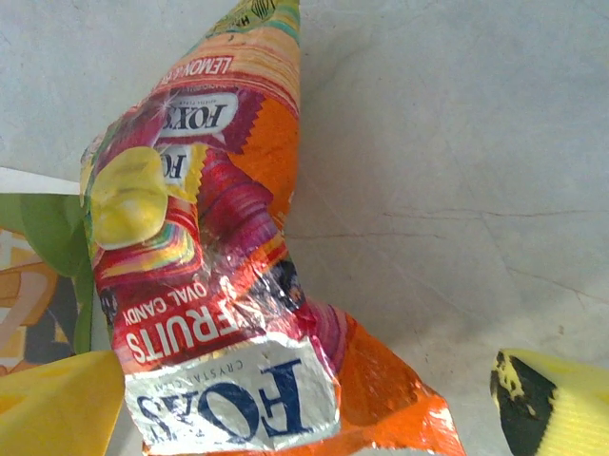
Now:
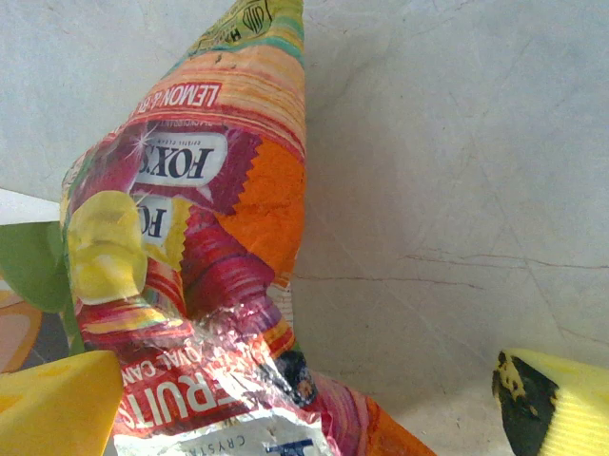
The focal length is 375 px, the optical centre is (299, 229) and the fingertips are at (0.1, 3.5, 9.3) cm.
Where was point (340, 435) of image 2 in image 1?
[322, 335]
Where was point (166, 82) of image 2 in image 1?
[186, 59]
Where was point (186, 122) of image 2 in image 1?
[204, 86]
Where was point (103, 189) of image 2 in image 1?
[128, 147]
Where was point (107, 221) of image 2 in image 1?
[132, 172]
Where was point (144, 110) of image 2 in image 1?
[166, 82]
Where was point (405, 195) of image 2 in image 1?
[382, 161]
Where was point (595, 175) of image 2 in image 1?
[532, 139]
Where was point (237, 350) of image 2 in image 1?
[240, 266]
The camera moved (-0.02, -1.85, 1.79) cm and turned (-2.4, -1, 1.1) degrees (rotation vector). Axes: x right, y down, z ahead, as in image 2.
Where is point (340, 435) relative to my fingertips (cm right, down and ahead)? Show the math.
In image 1: (322, 335)
Lens distortion: small
Corrected for the turn = (322, 335) rotated by (2.4, 1, -1.1) degrees = (330, 318)
Shift in y = 318 - 435 = -117 px
Pixels from centre = 318 - 229 = 89 px
Depth = (focal length * move down - pixels from centre * move ahead) / shift = (375 * (-1.85) - 89 * 1.79) / (-117) = (-693.75 - 159.31) / (-117) = -853.06 / (-117) = 7.3 cm
Right of the camera = (x - centre x) * depth / focal length = (340 - 299) * 7.3 / 375 = 0.8 cm
Down from the camera = (y - centre y) * depth / focal length = (435 - 229) * 7.3 / 375 = 4.0 cm
Offset = (right, down, depth) - fingertips = (0.8, 4.0, 7.3) - (0.1, 3.5, 9.3) = (0.7, 0.5, -2.0) cm
Would the fingertips close on that exact spot? yes
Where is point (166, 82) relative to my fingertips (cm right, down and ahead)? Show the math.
In image 1: (186, 59)
Lens distortion: small
Corrected for the turn = (186, 59) rotated by (2.4, 1, -1.1) degrees = (187, 43)
Shift in y = 43 - 82 = -39 px
Pixels from centre = 43 - 229 = -186 px
Depth = (focal length * move down - pixels from centre * move ahead) / shift = (375 * (-1.85) - (-186) * 1.79) / (-39) = (-693.75 - (-332.94)) / (-39) = -360.81 / (-39) = 9.3 cm
Right of the camera = (x - centre x) * depth / focal length = (166 - 299) * 9.3 / 375 = -3.3 cm
Down from the camera = (y - centre y) * depth / focal length = (82 - 229) * 9.3 / 375 = -3.6 cm
Offset = (right, down, depth) - fingertips = (-3.3, -3.6, 9.3) - (0.1, 3.5, 9.3) = (-3.4, -7.1, 0.0) cm
Would the fingertips close on that exact spot? no
